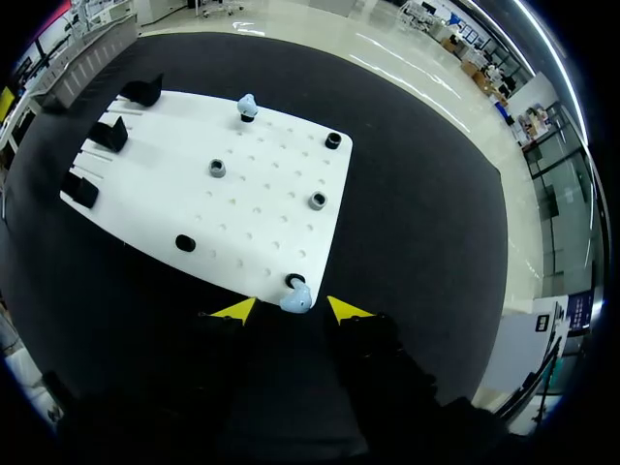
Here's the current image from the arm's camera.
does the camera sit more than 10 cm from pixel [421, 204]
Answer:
yes
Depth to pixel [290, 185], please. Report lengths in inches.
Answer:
roughly 6.2 in
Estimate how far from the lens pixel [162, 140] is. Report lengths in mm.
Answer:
roughly 146 mm
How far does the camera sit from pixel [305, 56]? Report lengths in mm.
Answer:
roughly 216 mm
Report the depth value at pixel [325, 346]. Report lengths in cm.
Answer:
roughly 13.7 cm
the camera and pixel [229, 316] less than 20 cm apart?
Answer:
yes
